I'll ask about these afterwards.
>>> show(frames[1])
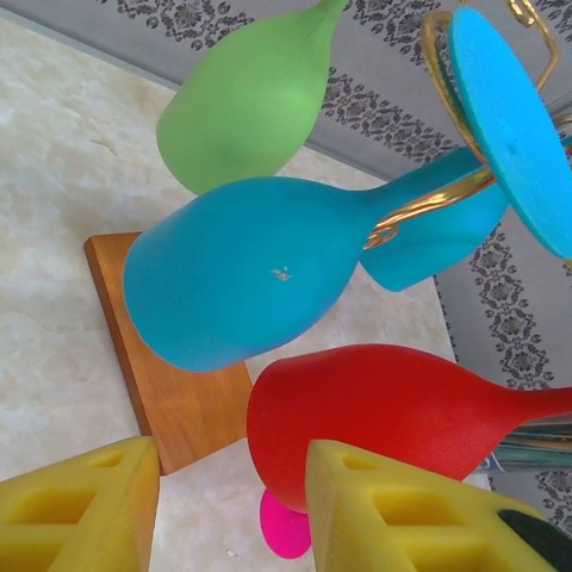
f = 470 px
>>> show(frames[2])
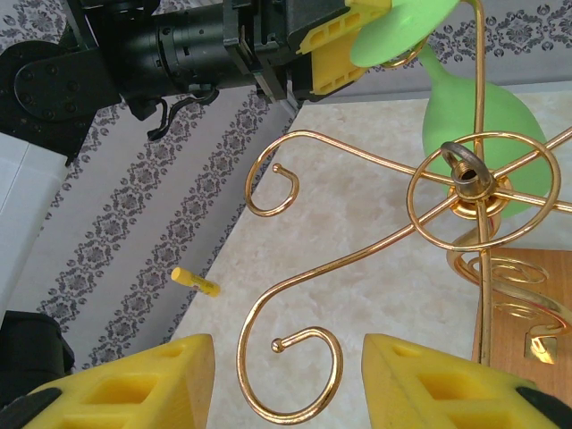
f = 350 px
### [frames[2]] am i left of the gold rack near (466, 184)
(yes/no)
Yes

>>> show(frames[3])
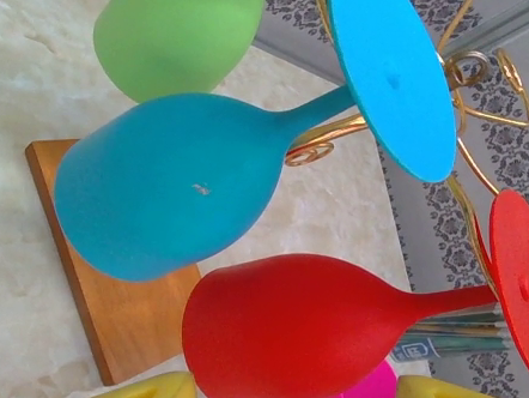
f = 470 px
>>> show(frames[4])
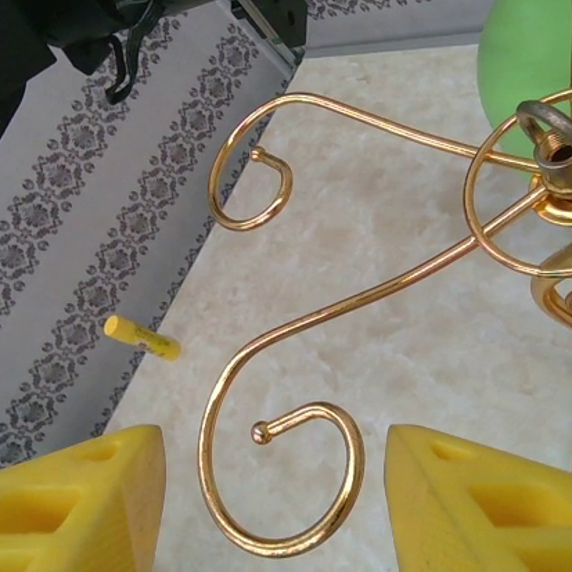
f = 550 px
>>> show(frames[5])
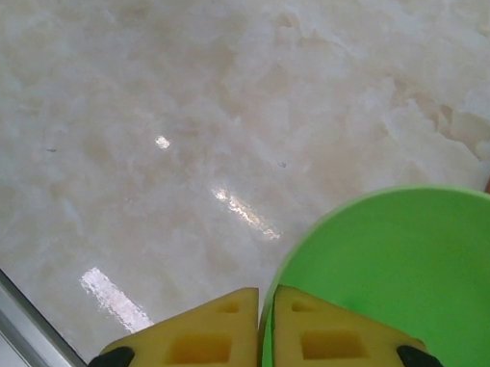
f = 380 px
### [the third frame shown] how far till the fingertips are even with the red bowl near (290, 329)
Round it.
Looking down the gripper's axis, the fingertips are behind the red bowl near (290, 329) by 0.10 m.

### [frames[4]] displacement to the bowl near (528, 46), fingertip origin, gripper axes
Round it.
Measured from the fingertips in the gripper frame, the bowl near (528, 46) lies 0.10 m to the right, 0.05 m up and 0.16 m forward.

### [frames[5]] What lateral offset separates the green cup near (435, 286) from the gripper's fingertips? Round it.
The left-right offset of the green cup near (435, 286) with respect to the end effector is 0.06 m to the right.

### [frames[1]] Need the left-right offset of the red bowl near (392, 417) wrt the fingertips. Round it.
Centering the tool tip on the red bowl near (392, 417) calls for a sideways translation of 0.07 m to the right.

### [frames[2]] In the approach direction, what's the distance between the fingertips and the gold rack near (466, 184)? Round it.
The fingertips would draw level with the gold rack near (466, 184) after a forward move of 0.06 m.

